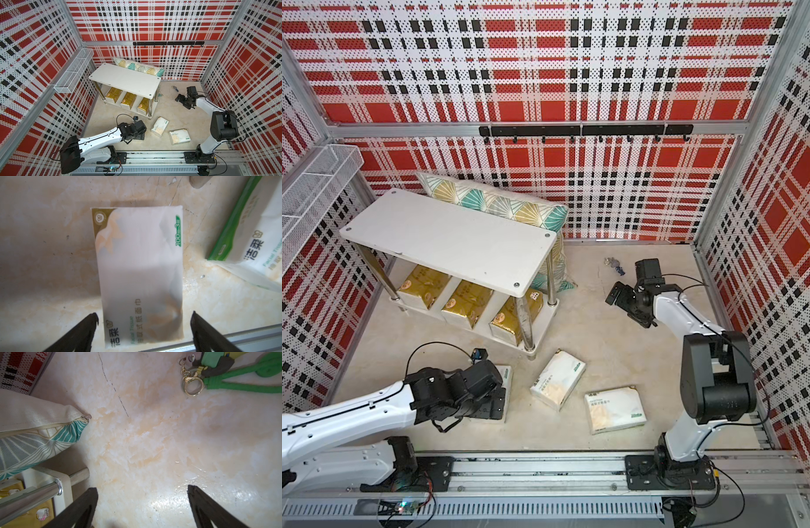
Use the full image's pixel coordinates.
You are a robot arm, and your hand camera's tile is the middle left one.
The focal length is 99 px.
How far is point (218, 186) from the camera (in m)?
0.15
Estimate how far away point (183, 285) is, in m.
0.16
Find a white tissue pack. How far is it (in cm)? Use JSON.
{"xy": [140, 270], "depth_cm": 9.3}
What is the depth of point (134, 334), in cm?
9.7
